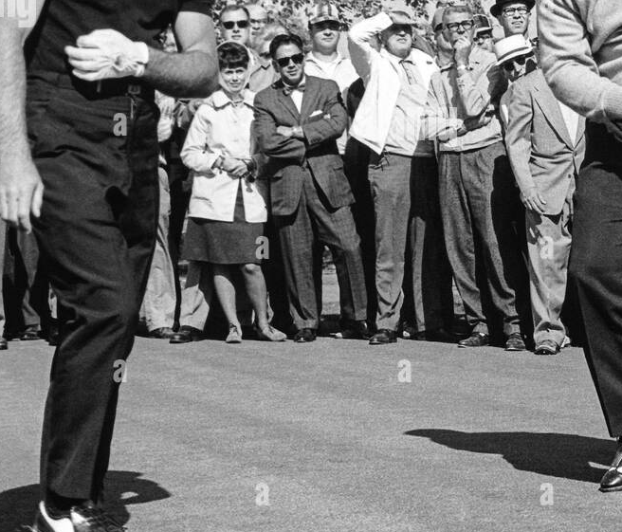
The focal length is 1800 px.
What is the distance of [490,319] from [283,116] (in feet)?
8.07

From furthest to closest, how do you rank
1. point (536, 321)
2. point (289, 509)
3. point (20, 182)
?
point (536, 321) → point (289, 509) → point (20, 182)

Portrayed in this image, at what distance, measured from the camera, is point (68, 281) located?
559 centimetres

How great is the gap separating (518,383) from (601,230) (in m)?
4.14

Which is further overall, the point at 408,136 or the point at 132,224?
the point at 408,136

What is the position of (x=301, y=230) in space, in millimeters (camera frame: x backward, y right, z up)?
(-15094, -83, 294)

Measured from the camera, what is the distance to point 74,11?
563 centimetres

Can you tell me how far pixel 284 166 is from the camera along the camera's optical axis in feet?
49.4

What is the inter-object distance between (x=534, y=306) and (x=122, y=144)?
26.9 feet

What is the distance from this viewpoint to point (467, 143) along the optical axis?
1420 centimetres

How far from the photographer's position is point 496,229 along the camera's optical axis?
14011 millimetres

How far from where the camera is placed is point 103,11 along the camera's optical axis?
5.66m

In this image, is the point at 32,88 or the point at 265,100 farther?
the point at 265,100

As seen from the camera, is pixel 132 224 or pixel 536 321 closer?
pixel 132 224

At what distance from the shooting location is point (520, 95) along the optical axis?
44.3 feet

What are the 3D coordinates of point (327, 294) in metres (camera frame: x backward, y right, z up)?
(-21.51, 0.20, -0.34)

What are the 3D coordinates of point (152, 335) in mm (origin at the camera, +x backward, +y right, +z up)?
(-15505, -1352, -587)

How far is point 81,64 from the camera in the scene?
5.56m

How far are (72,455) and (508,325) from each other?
8536 mm

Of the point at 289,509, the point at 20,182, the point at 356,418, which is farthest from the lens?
the point at 356,418

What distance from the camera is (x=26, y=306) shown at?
1586cm

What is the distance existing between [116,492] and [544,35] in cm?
249

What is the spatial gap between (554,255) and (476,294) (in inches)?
36.7
